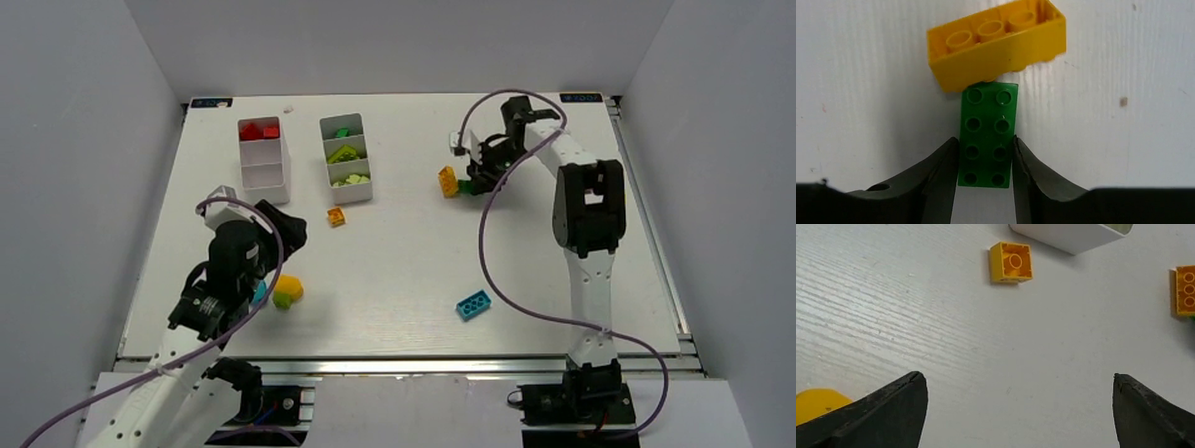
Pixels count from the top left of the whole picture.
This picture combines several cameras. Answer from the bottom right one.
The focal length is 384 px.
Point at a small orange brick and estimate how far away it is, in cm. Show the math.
Location: (1012, 263)
Edge pixels: (988, 264), (1030, 260)
Apparent size = sqrt((1030 - 988)^2 + (264 - 260)^2) = 42 px
True size ≈ 3.9 cm
Depth = focal length * true size / apparent size = 384 * 3.9 / 42 = 35.7 cm
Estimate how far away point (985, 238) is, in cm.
35.0
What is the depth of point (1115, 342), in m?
0.43
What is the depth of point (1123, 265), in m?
0.46
